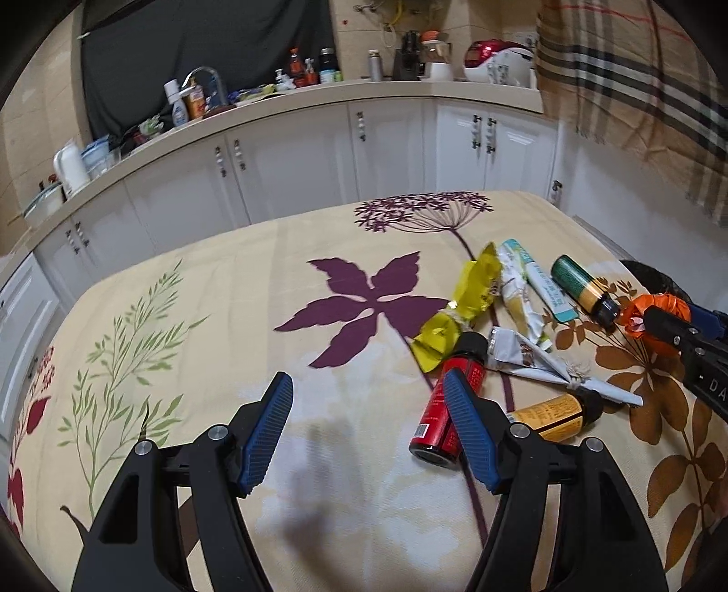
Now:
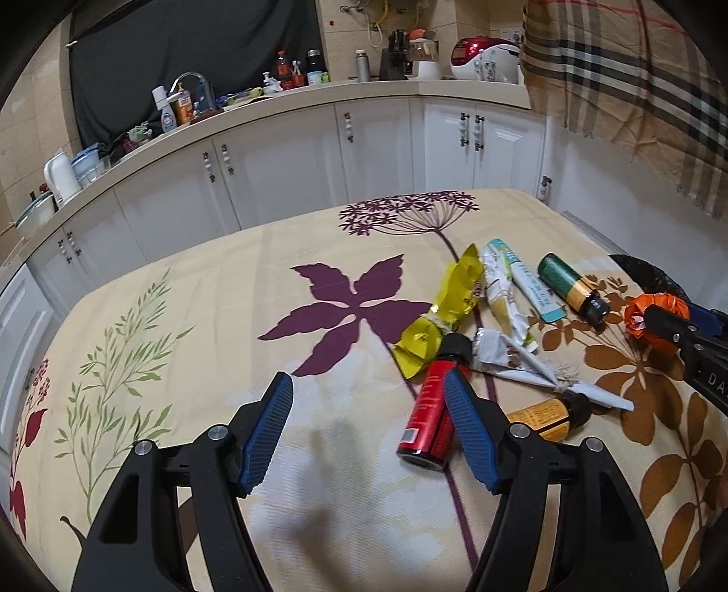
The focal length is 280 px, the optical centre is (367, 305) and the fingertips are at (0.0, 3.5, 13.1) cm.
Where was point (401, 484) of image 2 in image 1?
[416, 477]
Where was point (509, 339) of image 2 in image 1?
[524, 337]
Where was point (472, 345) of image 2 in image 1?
[487, 343]
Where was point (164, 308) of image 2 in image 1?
[176, 298]
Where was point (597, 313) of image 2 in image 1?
[608, 314]
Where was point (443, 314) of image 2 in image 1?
[461, 310]
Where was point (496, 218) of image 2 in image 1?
[510, 220]
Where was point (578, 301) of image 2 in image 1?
[589, 302]
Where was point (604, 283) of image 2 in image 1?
[614, 286]
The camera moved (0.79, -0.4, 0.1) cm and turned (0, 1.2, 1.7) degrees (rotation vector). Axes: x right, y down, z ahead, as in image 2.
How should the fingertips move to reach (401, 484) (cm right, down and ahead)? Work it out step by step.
In image 1: (416, 477)
Lens distortion: too large to triangulate
Depth ≈ 11.2 cm
Right of the camera ≈ 1.6 cm
Down from the camera ≈ 8.4 cm
From the fingertips = (right, down, depth) - fingertips = (1.6, 8.4, 11.2) - (0.0, 3.5, 13.1) = (1.6, 4.9, -1.9) cm
Is that point where the fingertips would close? no
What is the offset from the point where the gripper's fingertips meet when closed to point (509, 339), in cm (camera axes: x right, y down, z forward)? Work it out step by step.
In image 1: (524, 337)
Lens distortion: too large to triangulate
Depth ≈ 13.9 cm
Right of the camera ≈ 7.8 cm
Down from the camera ≈ 1.9 cm
From the fingertips = (right, down, depth) - fingertips = (7.8, 1.9, 13.9) - (0.0, 3.5, 13.1) = (7.8, -1.6, 0.8) cm
Is that point where the fingertips would close? no
